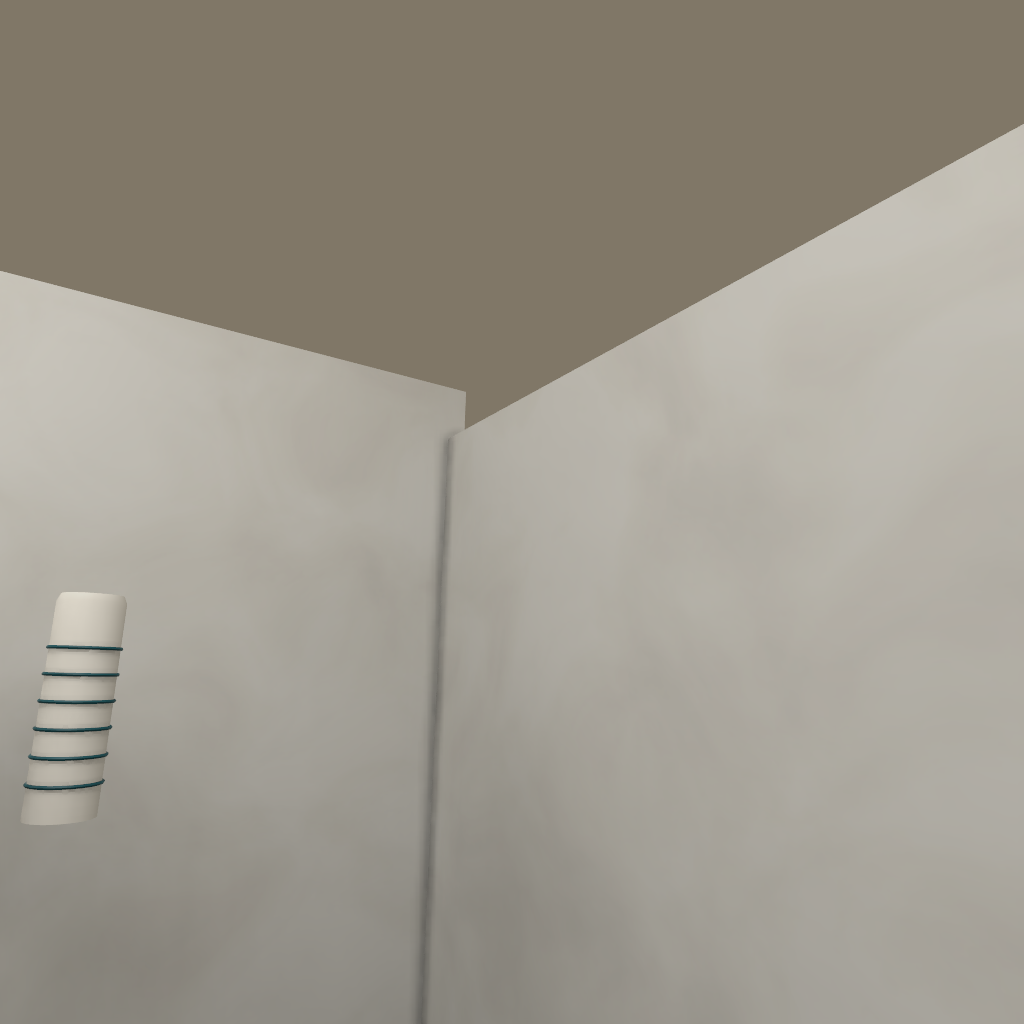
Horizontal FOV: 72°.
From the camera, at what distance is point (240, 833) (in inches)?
59.53

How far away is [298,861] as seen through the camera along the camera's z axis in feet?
5.135

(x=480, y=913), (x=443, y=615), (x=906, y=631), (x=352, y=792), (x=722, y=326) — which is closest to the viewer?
(x=906, y=631)

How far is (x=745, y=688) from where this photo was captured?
3.348ft

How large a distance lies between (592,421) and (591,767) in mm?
655

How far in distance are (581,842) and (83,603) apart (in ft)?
3.037

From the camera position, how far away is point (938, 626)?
2.660 feet

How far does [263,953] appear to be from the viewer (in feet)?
4.910

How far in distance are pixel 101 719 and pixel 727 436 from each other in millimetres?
1072

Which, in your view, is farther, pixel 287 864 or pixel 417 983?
pixel 417 983

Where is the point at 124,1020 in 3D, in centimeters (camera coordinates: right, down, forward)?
(-73.7, 96.7, 134.9)

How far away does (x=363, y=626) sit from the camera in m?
1.738

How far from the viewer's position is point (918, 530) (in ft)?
2.771

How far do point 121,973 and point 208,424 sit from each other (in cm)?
111.6

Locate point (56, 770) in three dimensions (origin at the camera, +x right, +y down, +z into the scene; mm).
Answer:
(-675, 383, 1052)

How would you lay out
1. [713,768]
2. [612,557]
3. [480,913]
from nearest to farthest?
[713,768] < [612,557] < [480,913]

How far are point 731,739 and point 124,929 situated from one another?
48.04 inches

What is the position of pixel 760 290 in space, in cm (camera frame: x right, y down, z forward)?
(38.5, -34.3, 109.9)

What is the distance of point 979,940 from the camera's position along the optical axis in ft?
2.408

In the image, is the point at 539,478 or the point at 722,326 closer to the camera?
the point at 722,326

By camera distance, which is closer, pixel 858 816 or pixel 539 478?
pixel 858 816

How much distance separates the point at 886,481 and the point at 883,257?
0.986ft

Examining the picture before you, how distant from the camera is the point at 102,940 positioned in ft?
4.435
